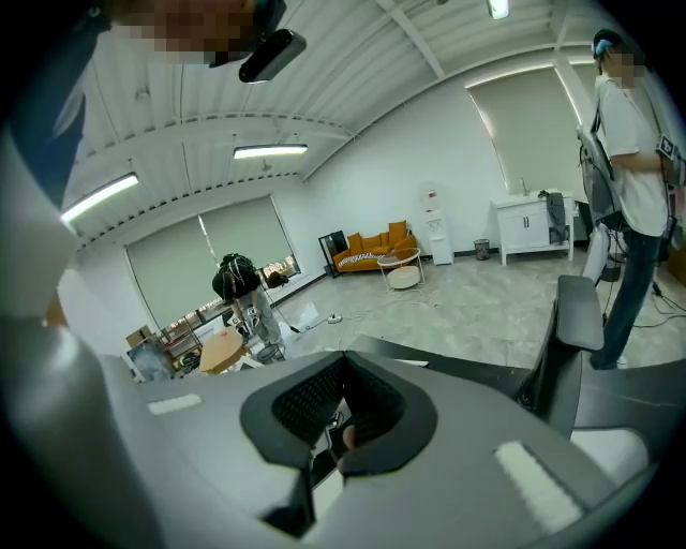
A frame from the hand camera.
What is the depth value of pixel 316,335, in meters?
1.777 meters.
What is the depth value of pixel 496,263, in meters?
1.626 meters.
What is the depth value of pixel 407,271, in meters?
2.074 meters.
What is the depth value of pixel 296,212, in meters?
3.693 meters.
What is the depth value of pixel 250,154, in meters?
1.605 meters.
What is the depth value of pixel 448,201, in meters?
2.004 meters.
